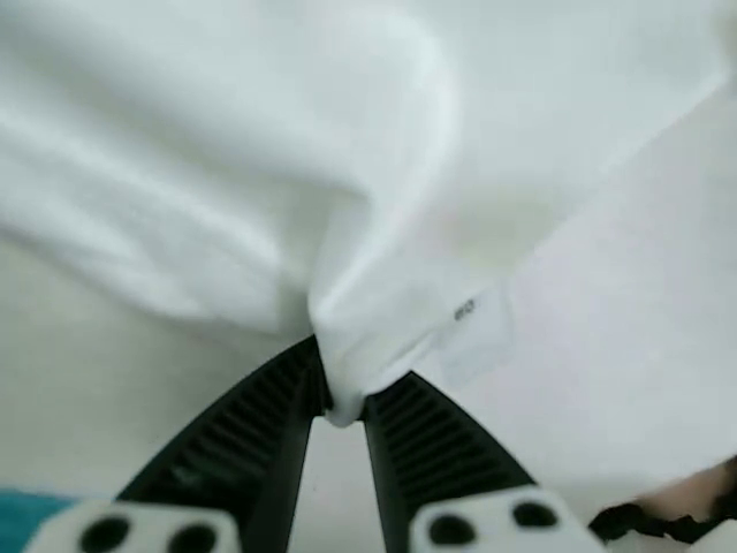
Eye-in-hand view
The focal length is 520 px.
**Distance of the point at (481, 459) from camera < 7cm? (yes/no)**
No

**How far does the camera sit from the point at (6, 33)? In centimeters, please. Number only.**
11.2

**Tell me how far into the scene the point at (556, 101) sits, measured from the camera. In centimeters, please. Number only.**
12.1

